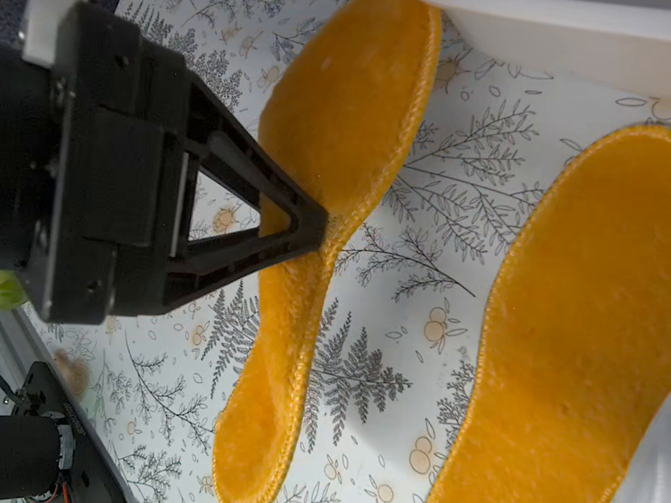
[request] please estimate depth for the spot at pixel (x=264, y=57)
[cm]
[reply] Approximately 36.7 centimetres.
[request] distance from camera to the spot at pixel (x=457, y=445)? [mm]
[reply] Approximately 213 millimetres.
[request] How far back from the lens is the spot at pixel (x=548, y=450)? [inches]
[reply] Approximately 7.5 inches.
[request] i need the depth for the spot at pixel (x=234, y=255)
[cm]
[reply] Approximately 15.3 centimetres.
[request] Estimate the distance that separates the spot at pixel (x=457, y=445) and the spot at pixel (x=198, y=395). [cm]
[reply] Approximately 18.3 centimetres.
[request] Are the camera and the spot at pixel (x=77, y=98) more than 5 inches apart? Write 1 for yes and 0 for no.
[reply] 0
